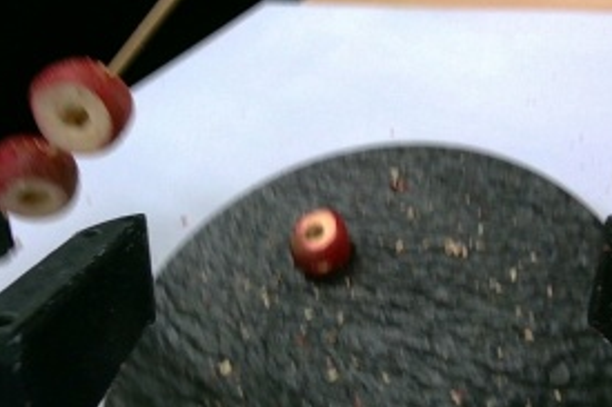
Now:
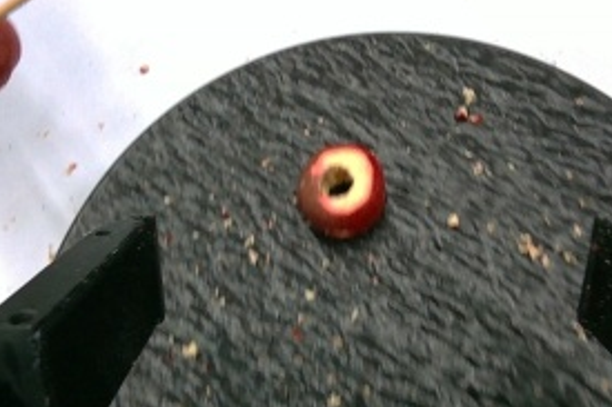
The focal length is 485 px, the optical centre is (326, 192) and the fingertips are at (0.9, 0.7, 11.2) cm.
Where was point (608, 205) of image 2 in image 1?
[496, 211]
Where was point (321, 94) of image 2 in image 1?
[302, 197]
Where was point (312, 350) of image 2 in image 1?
[314, 349]
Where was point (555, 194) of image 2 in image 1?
[464, 214]
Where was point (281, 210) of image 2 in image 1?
[283, 269]
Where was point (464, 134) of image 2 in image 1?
[397, 199]
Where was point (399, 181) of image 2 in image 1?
[361, 236]
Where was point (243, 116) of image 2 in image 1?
[253, 220]
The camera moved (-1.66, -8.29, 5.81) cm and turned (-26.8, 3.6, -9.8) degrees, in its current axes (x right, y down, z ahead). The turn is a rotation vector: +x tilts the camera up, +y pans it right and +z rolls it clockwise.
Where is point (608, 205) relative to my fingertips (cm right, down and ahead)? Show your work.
Match in image 1: (496, 211)
Lens distortion: small
Without the rotation = (496, 211) rotated by (26.8, -3.6, 9.8) degrees = (489, 3)
Shift in y = 3 - 205 = -202 px
Pixels from centre = 3 - 192 = -189 px
Depth = (focal length · move down - pixels from centre · move ahead) / shift = (485 · (-8.29) - (-189) · 5.81) / (-202) = (-4020.65 - (-1098.09)) / (-202) = -2922.56 / (-202) = 14.5 cm
Right of the camera = (x - centre x) · depth / focal length = (608 - 326) · 14.5 / 485 = 8.4 cm
Down from the camera = (y - centre y) · depth / focal length = (205 - 192) · 14.5 / 485 = 0.4 cm
From the fingertips = (right, down, depth) - fingertips = (8.4, 0.4, 14.5) - (0.9, 0.7, 11.2) = (7.5, -0.3, 3.3) cm
Between the fingers? no
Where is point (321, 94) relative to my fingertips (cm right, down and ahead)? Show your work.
Match in image 1: (302, 197)
Lens distortion: small
Without the rotation = (302, 197) rotated by (26.8, -3.6, 9.8) degrees = (287, -54)
Shift in y = -54 - 94 = -148 px
Pixels from centre = -54 - 192 = -246 px
Depth = (focal length · move down - pixels from centre · move ahead) / shift = (485 · (-8.29) - (-246) · 5.81) / (-148) = (-4020.65 - (-1429.26)) / (-148) = -2591.39 / (-148) = 17.5 cm
Right of the camera = (x - centre x) · depth / focal length = (321 - 326) · 17.5 / 485 = -0.2 cm
Down from the camera = (y - centre y) · depth / focal length = (94 - 192) · 17.5 / 485 = -3.5 cm
From the fingertips = (right, down, depth) - fingertips = (-0.2, -3.5, 17.5) - (0.9, 0.7, 11.2) = (-1.1, -4.2, 6.3) cm
Between the fingers? no
